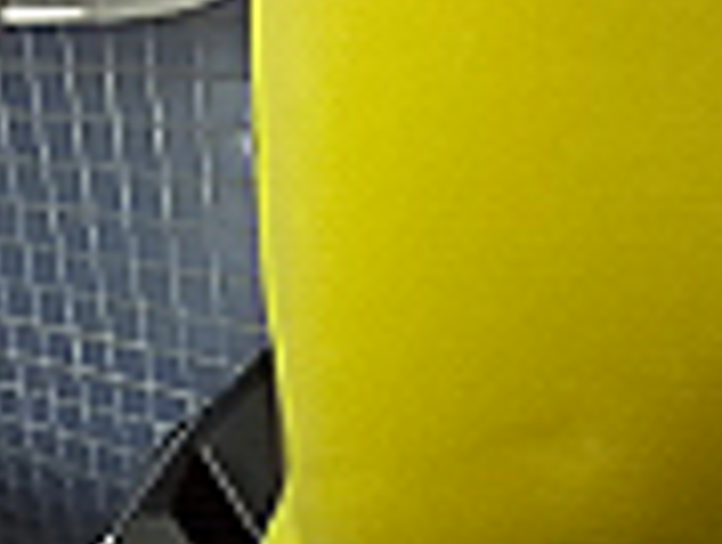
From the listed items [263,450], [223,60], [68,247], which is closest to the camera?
[263,450]

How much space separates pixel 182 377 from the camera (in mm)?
803

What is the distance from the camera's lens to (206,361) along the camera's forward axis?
0.779m

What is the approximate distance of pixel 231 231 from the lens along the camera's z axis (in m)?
0.701

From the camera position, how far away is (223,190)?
68.5 cm

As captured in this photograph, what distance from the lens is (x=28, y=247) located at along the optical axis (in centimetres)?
82.1

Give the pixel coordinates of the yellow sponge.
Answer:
(661, 215)

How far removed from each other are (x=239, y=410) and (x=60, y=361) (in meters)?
0.482

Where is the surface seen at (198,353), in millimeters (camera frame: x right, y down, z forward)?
(-178, 88, 779)

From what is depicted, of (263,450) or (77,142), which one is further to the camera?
(77,142)

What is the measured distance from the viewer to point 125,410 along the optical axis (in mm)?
860

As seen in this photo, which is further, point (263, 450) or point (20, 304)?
point (20, 304)

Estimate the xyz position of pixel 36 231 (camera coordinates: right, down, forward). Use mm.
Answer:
(-374, -47, 807)

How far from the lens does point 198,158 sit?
2.236 ft

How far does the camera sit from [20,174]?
0.783m

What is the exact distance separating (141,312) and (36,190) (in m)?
0.181

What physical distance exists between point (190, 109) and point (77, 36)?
144 millimetres

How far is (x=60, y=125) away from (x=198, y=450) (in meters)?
0.410
